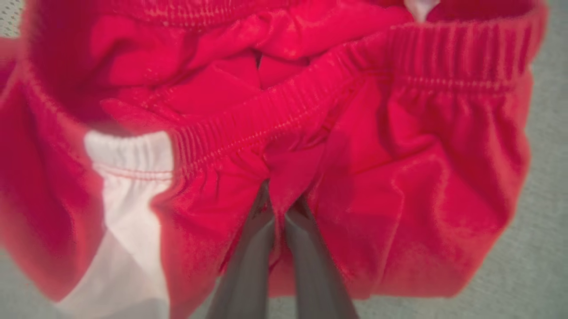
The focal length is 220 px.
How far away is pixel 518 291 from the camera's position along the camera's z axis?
10.3 centimetres

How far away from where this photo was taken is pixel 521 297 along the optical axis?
0.102 m

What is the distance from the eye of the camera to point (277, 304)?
0.359 feet

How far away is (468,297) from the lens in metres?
0.106

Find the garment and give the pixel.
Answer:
(399, 177)
